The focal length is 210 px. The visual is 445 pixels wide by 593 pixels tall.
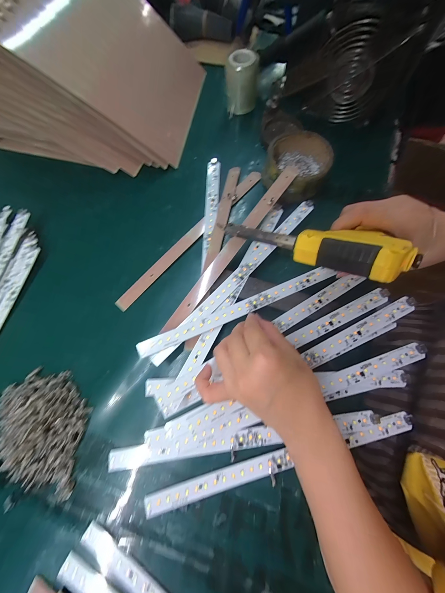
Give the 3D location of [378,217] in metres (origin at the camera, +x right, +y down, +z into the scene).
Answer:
(0.148, -0.075, 0.203)

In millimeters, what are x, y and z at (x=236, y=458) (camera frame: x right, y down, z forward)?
(15, 171, 226)

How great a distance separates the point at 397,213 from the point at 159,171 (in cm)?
32.3

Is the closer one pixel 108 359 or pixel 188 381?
pixel 188 381

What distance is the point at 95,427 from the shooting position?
9.39 inches

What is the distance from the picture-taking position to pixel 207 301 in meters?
0.262

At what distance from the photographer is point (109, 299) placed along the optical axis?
28.3cm

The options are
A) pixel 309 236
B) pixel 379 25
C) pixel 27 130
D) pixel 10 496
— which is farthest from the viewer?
pixel 27 130

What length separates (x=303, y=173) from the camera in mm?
306

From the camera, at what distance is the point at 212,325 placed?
25.2cm

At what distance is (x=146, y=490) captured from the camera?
222 mm

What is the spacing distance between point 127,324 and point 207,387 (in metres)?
0.140

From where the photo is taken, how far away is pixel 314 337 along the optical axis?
0.809 ft

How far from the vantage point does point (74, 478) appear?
22.6cm

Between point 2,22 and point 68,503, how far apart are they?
0.510 metres

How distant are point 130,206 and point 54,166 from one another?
0.535 ft

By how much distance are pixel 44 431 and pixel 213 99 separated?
517mm

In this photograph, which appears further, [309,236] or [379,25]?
[379,25]

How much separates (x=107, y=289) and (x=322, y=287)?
28.0 centimetres

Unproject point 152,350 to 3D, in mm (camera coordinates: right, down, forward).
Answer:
(-78, 60, 237)

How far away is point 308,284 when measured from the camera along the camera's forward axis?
0.879 feet

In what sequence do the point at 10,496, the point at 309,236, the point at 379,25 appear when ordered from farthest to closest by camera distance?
the point at 379,25, the point at 10,496, the point at 309,236

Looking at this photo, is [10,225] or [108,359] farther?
[10,225]
